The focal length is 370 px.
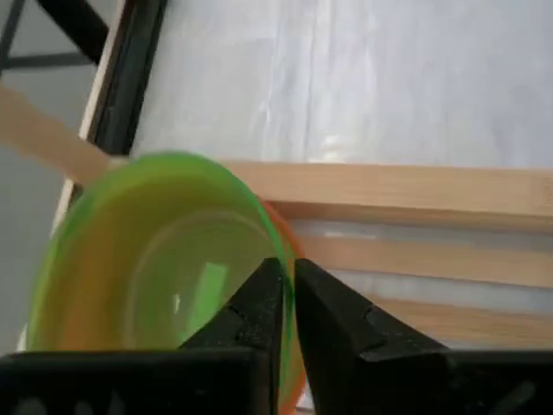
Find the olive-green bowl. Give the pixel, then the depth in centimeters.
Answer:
(152, 271), 14.5 centimeters

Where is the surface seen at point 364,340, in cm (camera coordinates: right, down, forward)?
(1.4, 2.2, 6.2)

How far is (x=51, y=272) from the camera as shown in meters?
0.13

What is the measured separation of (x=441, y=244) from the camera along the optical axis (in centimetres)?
17.2

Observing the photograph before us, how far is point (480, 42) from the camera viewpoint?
20.0cm

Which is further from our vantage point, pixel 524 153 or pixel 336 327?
pixel 524 153

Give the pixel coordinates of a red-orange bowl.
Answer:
(292, 243)

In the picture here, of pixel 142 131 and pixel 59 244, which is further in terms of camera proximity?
pixel 142 131

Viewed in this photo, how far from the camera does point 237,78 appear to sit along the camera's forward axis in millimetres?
220

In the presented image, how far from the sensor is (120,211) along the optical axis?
13.9 centimetres

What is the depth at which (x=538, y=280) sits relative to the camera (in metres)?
0.16

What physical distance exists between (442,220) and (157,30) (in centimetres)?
20.9

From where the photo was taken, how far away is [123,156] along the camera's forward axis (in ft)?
0.70

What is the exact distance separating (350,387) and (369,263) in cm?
12.0

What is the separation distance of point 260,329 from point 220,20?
0.22m

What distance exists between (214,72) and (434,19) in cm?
12.7

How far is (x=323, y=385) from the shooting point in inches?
2.94

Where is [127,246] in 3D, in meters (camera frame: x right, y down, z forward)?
(-0.059, 0.015, 0.143)

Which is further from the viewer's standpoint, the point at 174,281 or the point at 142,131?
the point at 142,131
